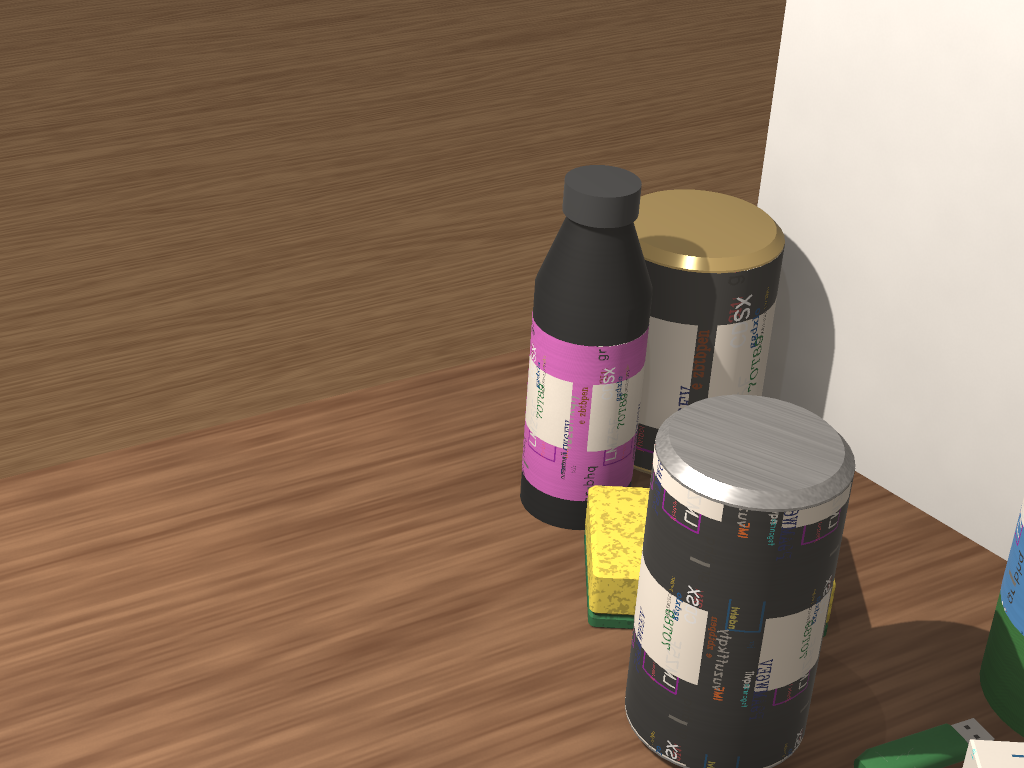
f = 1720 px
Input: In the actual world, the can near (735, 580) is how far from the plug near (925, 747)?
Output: 0.114 metres
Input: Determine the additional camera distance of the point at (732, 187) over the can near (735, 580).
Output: 2.133 metres
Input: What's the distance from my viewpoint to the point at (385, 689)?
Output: 0.635 metres
